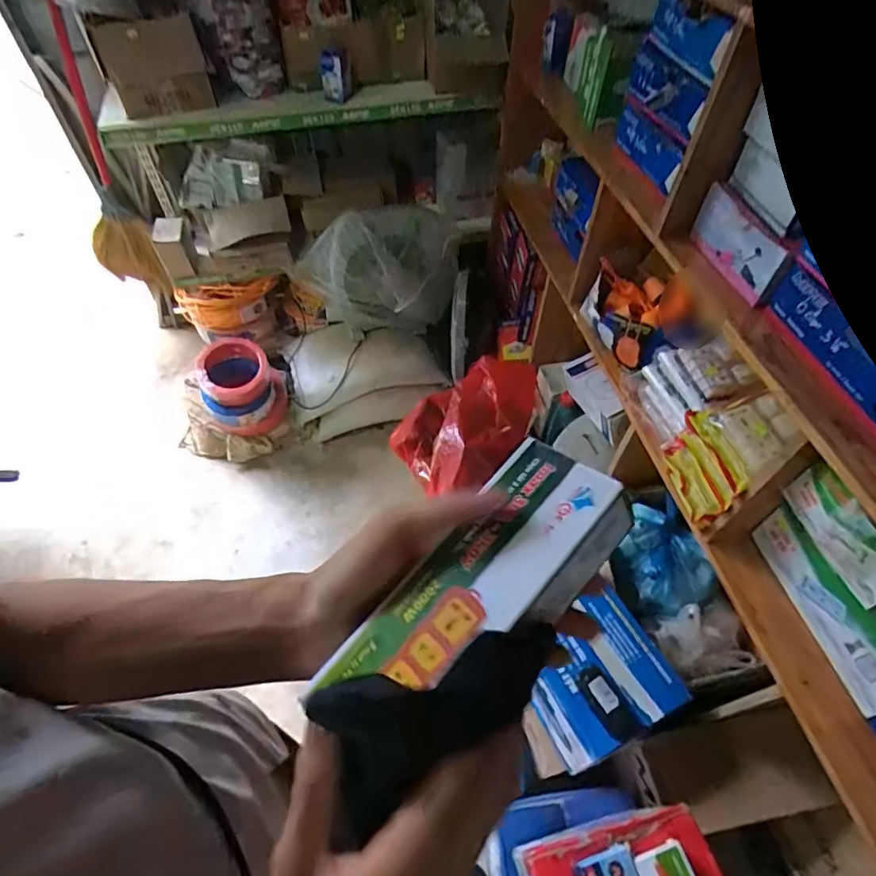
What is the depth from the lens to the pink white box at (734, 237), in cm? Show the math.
Edges: (700, 208), (773, 283)
Real size across the view ≈ 15.8 cm
Size in the image = √((773 - 700)² + (283 - 208)²) = 105 px
Focal length ≈ 520 px
Distance = focal length × real size / size in the image = 520 × 15.8 / 105 = 78.2 cm
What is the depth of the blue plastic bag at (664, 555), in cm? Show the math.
Edges: (638, 497), (702, 606)
Real size across the view ≈ 26.9 cm
Size in the image = √((702 - 638)² + (606 - 497)²) = 126 px
Distance = focal length × real size / size in the image = 520 × 26.9 / 126 = 111.0 cm
